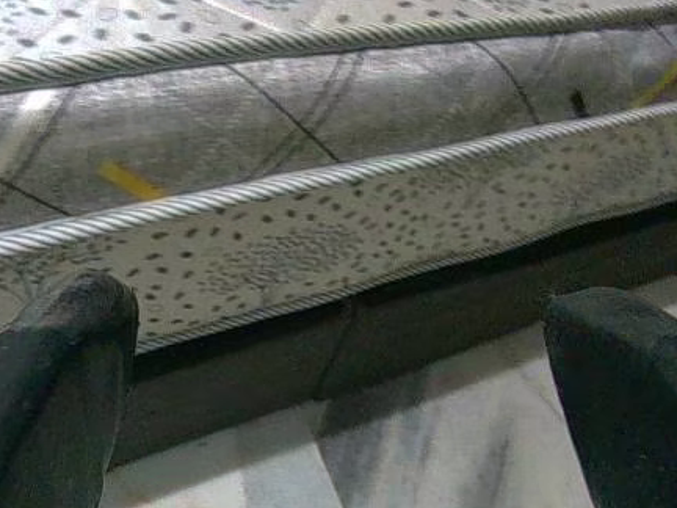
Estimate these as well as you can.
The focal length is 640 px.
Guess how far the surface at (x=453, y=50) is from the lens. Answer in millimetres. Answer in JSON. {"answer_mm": 364}
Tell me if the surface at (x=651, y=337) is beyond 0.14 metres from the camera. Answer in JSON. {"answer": false}
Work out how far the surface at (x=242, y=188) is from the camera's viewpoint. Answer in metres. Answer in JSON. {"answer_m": 0.330}
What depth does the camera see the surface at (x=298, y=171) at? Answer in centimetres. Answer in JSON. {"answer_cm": 34.7}
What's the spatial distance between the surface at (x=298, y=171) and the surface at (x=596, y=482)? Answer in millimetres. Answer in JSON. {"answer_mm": 274}
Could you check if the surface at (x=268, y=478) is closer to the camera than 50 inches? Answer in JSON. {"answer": true}
